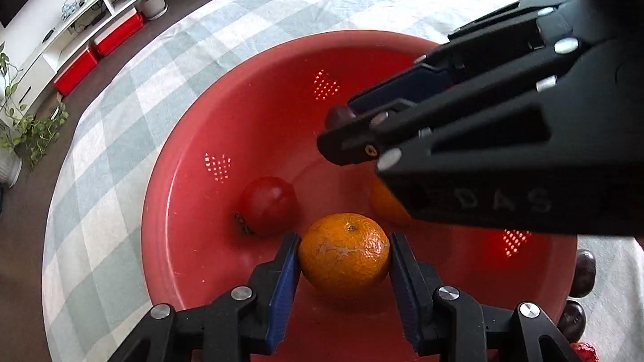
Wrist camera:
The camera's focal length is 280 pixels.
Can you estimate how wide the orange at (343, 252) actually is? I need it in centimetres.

My estimate is 3.6 cm.

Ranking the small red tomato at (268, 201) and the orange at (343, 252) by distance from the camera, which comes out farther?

My answer is the small red tomato.

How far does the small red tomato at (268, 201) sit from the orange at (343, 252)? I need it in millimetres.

57 mm

